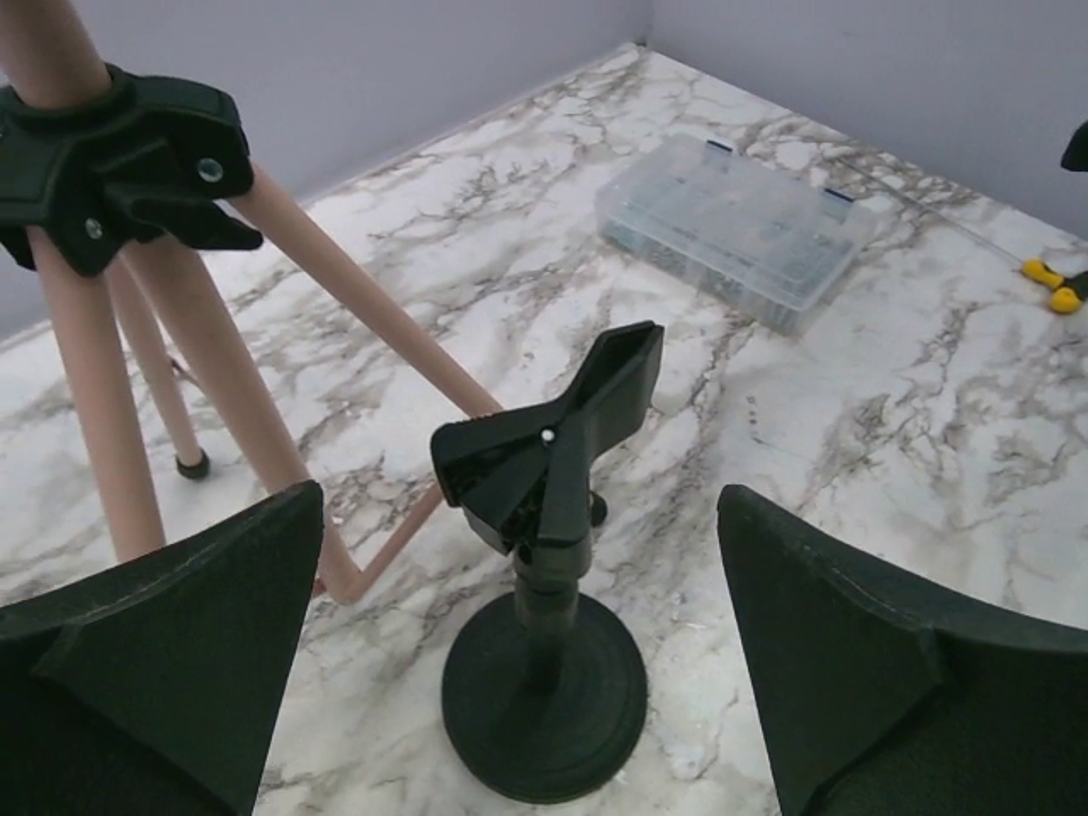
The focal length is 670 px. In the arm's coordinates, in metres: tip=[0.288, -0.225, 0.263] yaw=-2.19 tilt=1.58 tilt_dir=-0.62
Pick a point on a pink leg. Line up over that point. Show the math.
Pink leg: pixel (85, 327)
Where the gripper would land: (524, 553)
Error right in the image: about -0.106 m
Error up in the image: about 0.038 m
Image right, in the arm's axes = (cos(yaw), sin(yaw)) = (cos(-2.19), sin(-2.19)) = (-0.580, -0.814)
Image up, in the arm's axes = (-sin(yaw), cos(yaw)) = (0.814, -0.580)
Move = error right * image right + error up * image up = -0.106 * (-0.580, -0.814) + 0.038 * (0.814, -0.580) = (0.092, 0.064) m
New position = tip + move = (0.288, -0.225) + (0.092, 0.064) = (0.380, -0.161) m
Distance to move = sqrt(0.092^2 + 0.064^2) = 0.112 m
Lined up already (within 0.02 m)? 0.112 >= 0.02, so no
